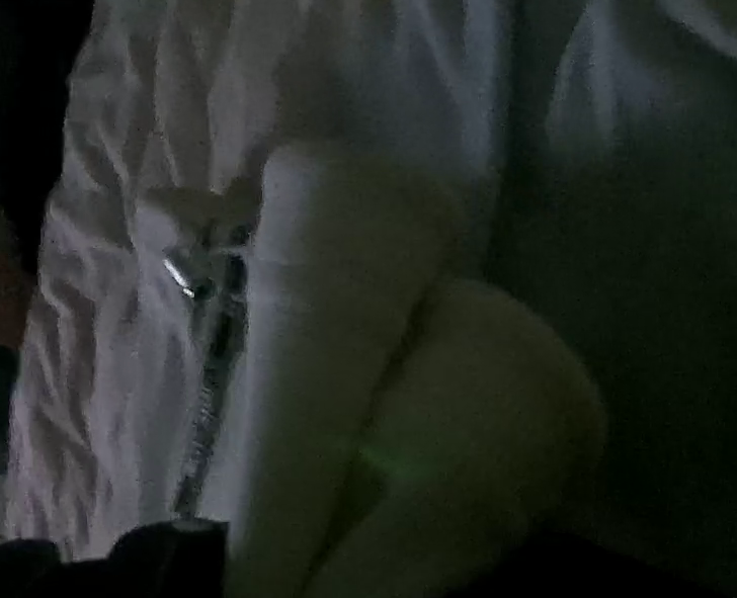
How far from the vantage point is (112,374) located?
14.46 inches

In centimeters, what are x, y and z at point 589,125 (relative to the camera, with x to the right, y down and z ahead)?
(4.2, -3.3, 13.6)

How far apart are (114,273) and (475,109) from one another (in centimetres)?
28.7

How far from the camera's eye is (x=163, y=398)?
11.72 inches

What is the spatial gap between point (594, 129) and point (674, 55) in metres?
0.02

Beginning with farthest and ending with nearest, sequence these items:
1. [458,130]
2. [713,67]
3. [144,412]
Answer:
[144,412]
[458,130]
[713,67]

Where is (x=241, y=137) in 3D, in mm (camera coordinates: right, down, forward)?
(-44, -57, 257)

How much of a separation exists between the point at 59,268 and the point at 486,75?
0.39 m

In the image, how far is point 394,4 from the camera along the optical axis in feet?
0.61

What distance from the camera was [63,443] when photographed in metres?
0.43

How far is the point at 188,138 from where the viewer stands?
12.49 inches

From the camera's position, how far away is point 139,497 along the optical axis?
1.016 ft

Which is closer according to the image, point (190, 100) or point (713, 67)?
point (713, 67)

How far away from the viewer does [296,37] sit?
0.23 meters

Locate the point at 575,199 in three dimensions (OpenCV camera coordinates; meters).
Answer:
(0.039, -0.019, 0.139)

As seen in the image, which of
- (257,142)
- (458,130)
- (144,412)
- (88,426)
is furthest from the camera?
(88,426)

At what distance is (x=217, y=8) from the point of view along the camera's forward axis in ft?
1.00

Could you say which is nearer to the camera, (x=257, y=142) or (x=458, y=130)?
(x=458, y=130)

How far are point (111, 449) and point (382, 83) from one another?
253 millimetres

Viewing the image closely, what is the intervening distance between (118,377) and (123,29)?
0.20 metres

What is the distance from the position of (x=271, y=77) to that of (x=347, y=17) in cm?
4.6

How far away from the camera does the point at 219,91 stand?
0.951ft
